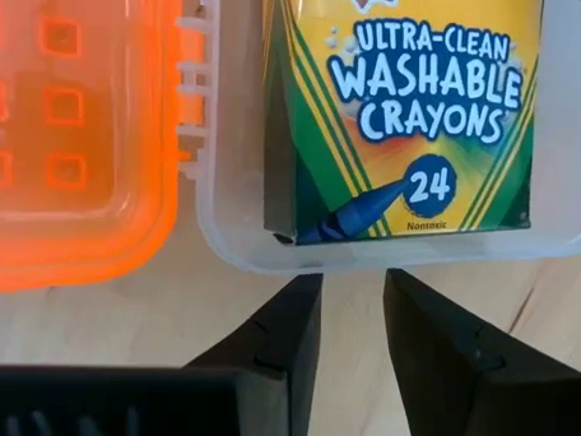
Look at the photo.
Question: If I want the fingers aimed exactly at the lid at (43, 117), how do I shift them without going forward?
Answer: 7.9 centimeters left and 4.4 centimeters up, roughly.

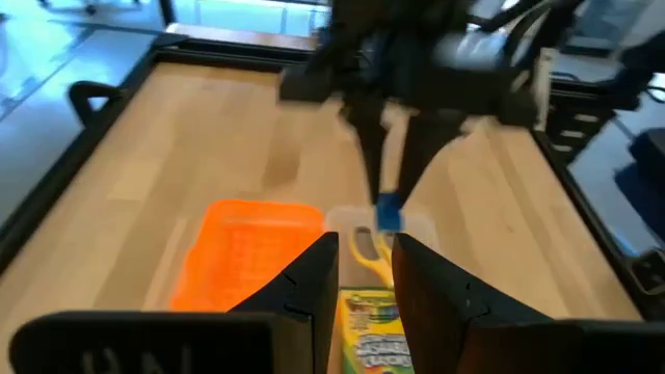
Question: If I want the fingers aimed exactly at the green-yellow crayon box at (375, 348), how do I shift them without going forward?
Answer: 2.5 centimeters right and 17.7 centimeters down, roughly.

